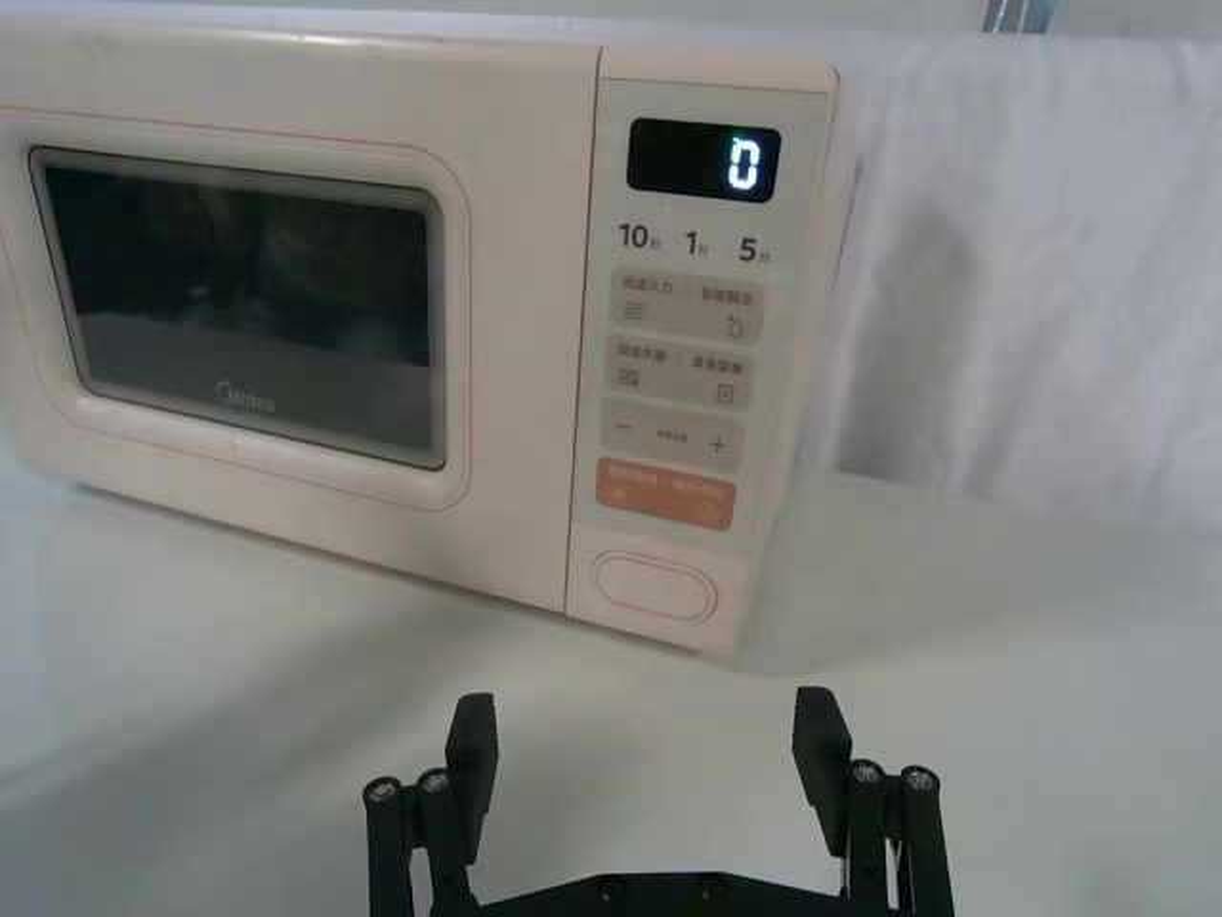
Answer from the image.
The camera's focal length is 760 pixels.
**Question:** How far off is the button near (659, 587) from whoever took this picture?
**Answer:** 0.333m.

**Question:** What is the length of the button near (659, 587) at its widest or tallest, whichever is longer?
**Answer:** 0.056m.

